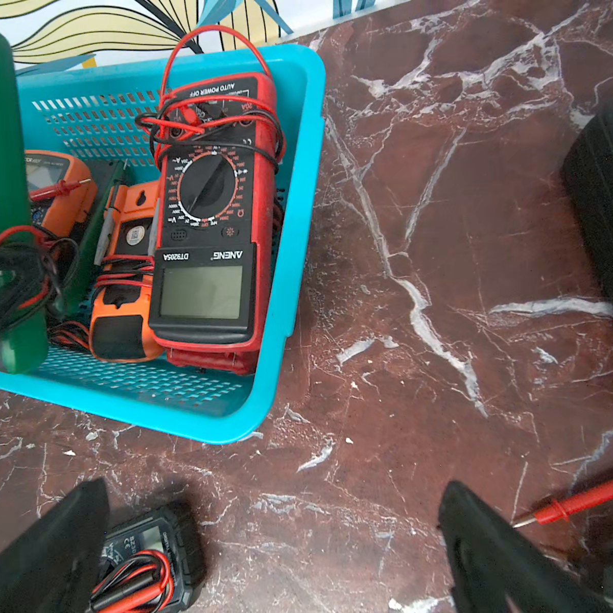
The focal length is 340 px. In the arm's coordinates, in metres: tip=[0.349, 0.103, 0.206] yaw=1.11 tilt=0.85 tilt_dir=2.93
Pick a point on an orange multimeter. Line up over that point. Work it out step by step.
Orange multimeter: pixel (120, 335)
Spot straight below the gripper: (333, 460)
Gap right in the picture ≈ -0.171 m
Gap up in the picture ≈ 0.090 m
Picture right, in the arm's axes = (cos(yaw), sin(yaw)) = (cos(1.11), sin(1.11)) = (0.445, 0.896)
Picture up, in the arm's axes = (-sin(yaw), cos(yaw)) = (-0.896, 0.445)
Move = gap right × picture right + gap up × picture up = -0.171 × (0.445, 0.896) + 0.090 × (-0.896, 0.445) = (-0.157, -0.113) m
Target = tip + move = (0.349, 0.103) + (-0.157, -0.113) = (0.192, -0.010) m
Length of the move = √((-0.157)² + (-0.113)²) = 0.193 m
Already lined up (within 0.02 m)? 0.193 ≥ 0.02, so no
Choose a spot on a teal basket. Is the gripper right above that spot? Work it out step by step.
Teal basket: pixel (79, 107)
Spot straight below the gripper: (333, 460)
Gap right in the picture ≈ -0.221 m
Gap up in the picture ≈ 0.297 m
Picture right, in the arm's axes = (cos(yaw), sin(yaw)) = (cos(1.11), sin(1.11)) = (0.445, 0.896)
Picture up, in the arm's axes = (-sin(yaw), cos(yaw)) = (-0.896, 0.445)
Move = gap right × picture right + gap up × picture up = -0.221 × (0.445, 0.896) + 0.297 × (-0.896, 0.445) = (-0.364, -0.066) m
Target = tip + move = (0.349, 0.103) + (-0.364, -0.066) = (-0.015, 0.037) m
Length of the move = √((-0.364)² + (-0.066)²) = 0.370 m
Lined up (within 0.02 m)? 0.370 ≥ 0.02, so no
